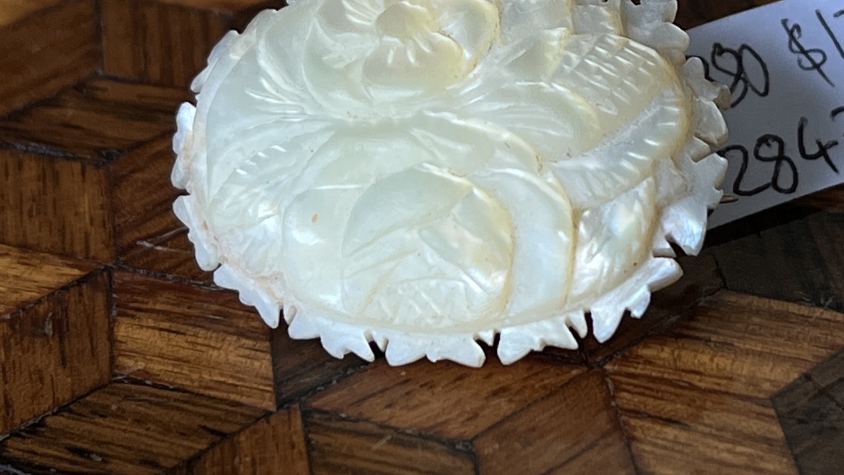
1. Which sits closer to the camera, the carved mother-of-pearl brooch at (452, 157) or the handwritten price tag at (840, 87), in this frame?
the carved mother-of-pearl brooch
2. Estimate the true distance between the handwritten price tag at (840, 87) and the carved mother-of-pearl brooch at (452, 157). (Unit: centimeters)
4.1 cm
